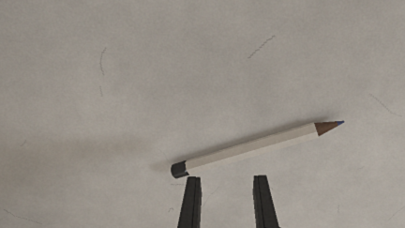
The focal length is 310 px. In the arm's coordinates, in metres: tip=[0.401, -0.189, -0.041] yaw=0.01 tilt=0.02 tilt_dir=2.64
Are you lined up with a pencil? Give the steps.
Pencil: pixel (252, 148)
Going straight down, the gripper lands at: (227, 133)
Gap right in the image ≈ 0.013 m
Gap up in the image ≈ -0.004 m
Image right, in the arm's axes = (cos(yaw), sin(yaw)) = (cos(0.01), sin(0.01)) = (1.000, 0.010)
Image up, in the arm's axes = (-sin(yaw), cos(yaw)) = (-0.010, 1.000)
Move = gap right × image right + gap up × image up = 0.013 × (1.000, 0.010) + (-0.004) × (-0.010, 1.000) = (0.013, -0.004) m
New position = tip + move = (0.401, -0.189) + (0.013, -0.004) = (0.414, -0.193) m
Distance to move = √(0.013² + (-0.004)²) = 0.014 m
Lined up (within 0.02 m)? 0.014 < 0.02, so yes
